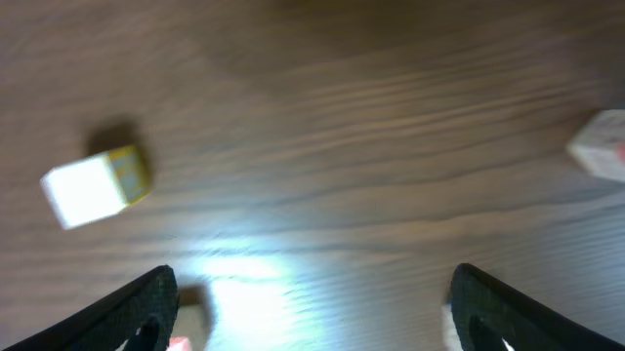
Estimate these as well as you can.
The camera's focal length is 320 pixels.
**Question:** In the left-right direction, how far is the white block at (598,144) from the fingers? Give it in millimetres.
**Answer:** About 161 mm to the right, I think.

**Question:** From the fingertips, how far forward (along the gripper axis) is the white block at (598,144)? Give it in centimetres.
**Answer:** Close to 9.7 cm.

